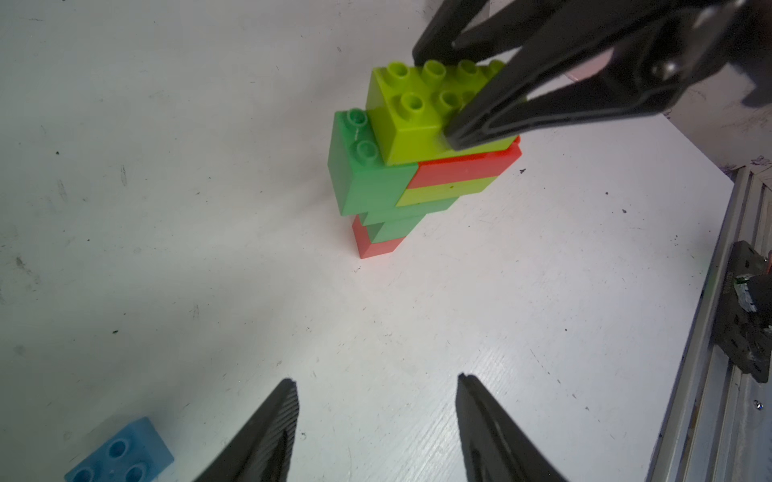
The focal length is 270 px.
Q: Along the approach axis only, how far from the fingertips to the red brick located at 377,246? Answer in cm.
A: ~13.3 centimeters.
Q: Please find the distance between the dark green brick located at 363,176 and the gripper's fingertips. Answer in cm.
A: ~7.9 centimeters.
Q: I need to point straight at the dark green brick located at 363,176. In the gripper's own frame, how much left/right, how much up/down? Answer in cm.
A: 0.8 centimeters to the left; 5.7 centimeters up.
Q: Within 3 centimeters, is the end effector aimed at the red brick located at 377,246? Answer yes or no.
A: Yes.
